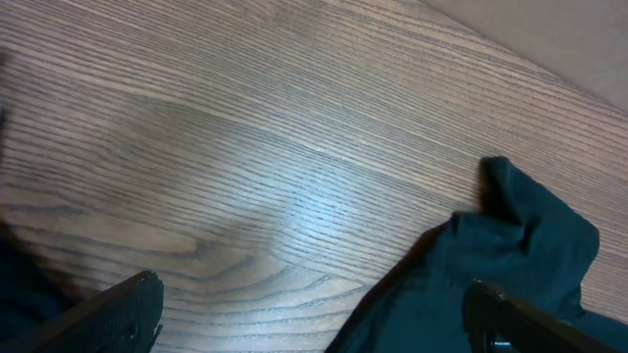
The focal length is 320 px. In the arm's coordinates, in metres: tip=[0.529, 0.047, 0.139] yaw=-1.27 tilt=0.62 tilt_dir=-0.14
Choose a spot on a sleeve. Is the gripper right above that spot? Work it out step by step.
Sleeve: pixel (520, 226)
Where the gripper would land: (255, 241)
Gap right in the image ~ 0.230 m
Gap up in the image ~ 0.011 m
Image right, in the arm's axes = (cos(yaw), sin(yaw)) = (cos(-1.27), sin(-1.27)) = (0.296, -0.955)
Image up, in the arm's axes = (-sin(yaw), cos(yaw)) = (0.955, 0.296)
Move = gap right * image right + gap up * image up = 0.230 * (0.296, -0.955) + 0.011 * (0.955, 0.296) = (0.079, -0.216) m
New position = tip + move = (0.529, 0.047) + (0.079, -0.216) = (0.608, -0.169) m
Length of the move = sqrt(0.079**2 + (-0.216)**2) = 0.230 m
Lined up (within 0.02 m)? 0.230 >= 0.02, so no
